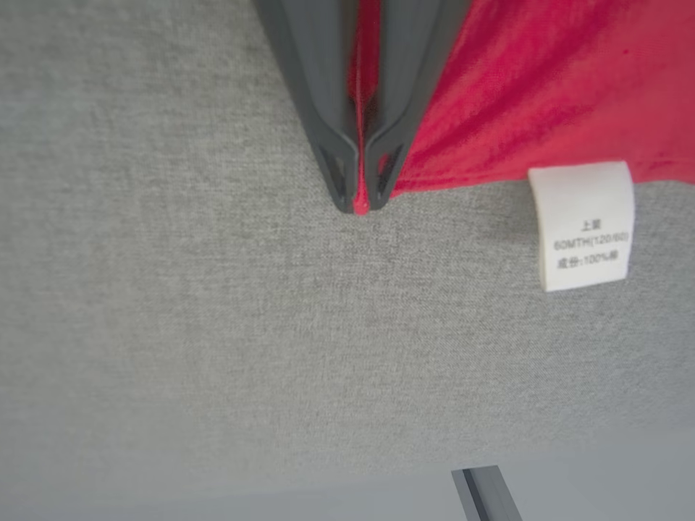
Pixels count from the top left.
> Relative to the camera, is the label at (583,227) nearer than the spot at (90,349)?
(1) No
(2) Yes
(2) Yes
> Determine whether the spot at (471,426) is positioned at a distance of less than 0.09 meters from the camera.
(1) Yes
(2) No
(2) No
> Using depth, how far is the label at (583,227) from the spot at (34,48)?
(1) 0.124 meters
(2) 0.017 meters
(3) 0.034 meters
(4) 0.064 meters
(1) 0.124 meters
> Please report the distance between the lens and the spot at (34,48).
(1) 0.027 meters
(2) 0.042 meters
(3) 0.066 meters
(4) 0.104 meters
(3) 0.066 meters
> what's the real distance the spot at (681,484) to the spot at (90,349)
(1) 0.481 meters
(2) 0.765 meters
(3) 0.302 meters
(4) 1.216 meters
(2) 0.765 meters
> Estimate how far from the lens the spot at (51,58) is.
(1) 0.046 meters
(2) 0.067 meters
(2) 0.067 meters
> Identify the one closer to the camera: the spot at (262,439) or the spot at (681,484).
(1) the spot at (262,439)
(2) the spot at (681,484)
(1) the spot at (262,439)
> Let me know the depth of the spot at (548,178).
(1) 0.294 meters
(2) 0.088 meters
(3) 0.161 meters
(2) 0.088 meters
